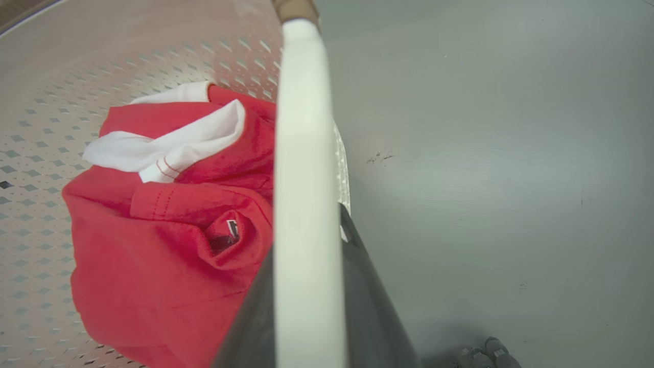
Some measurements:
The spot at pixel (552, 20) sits 27 centimetres from the camera.
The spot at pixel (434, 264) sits 27 centimetres from the camera.
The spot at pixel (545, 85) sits 26 centimetres from the camera.
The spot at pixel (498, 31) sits 28 centimetres from the camera.
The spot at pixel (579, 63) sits 25 centimetres from the camera.
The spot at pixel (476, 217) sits 26 centimetres from the camera.
